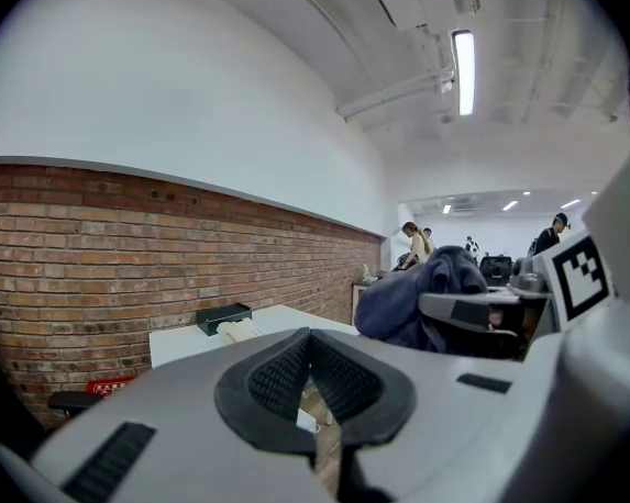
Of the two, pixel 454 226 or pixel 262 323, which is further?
pixel 454 226

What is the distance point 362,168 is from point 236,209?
6.079ft

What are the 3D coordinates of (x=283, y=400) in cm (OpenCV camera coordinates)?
(-1.7, 8.3, 7.4)

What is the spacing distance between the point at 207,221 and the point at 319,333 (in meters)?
0.888

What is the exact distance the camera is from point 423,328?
14.9 centimetres

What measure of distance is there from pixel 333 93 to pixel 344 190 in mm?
1307

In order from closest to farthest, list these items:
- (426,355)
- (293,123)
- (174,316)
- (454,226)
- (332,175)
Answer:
1. (426,355)
2. (174,316)
3. (293,123)
4. (332,175)
5. (454,226)

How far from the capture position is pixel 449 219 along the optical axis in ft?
17.461

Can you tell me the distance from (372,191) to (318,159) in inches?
53.81

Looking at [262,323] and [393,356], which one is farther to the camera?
[262,323]

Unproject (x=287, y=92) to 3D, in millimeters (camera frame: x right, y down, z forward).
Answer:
(-207, -1249, 987)

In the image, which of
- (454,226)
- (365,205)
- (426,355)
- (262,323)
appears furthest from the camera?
(454,226)

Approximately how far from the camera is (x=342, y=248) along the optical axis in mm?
1897

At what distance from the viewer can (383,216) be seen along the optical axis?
280.4cm

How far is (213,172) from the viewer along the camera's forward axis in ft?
2.139

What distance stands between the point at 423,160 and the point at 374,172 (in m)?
1.166

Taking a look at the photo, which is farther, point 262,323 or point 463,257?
point 262,323

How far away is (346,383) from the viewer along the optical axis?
72mm

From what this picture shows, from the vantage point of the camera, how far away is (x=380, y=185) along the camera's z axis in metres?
2.780

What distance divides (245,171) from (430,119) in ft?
10.163

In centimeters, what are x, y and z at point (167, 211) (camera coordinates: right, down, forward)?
(-68.1, -18.3, 60.2)

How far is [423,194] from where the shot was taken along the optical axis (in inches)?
105.85

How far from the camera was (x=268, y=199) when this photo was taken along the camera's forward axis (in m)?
0.917
